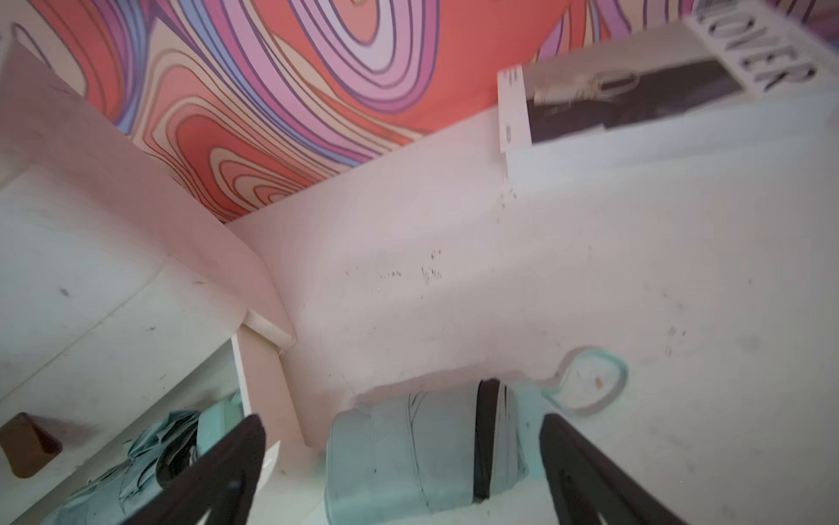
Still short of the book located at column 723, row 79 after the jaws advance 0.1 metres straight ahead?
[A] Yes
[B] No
A
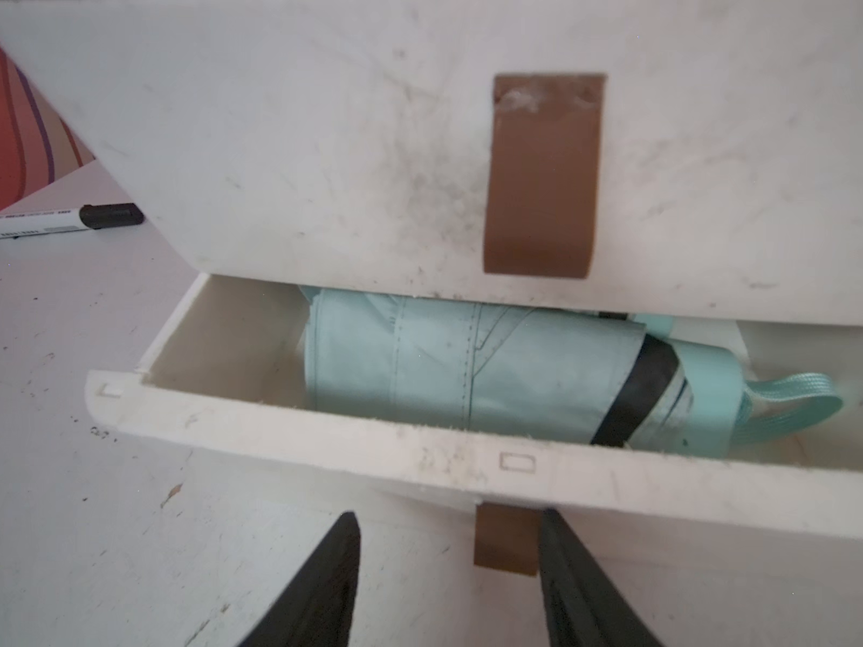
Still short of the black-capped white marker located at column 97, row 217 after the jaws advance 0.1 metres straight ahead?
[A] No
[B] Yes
B
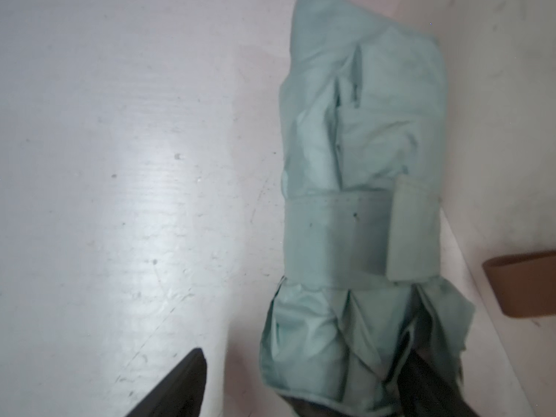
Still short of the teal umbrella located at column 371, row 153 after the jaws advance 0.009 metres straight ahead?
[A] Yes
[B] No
A
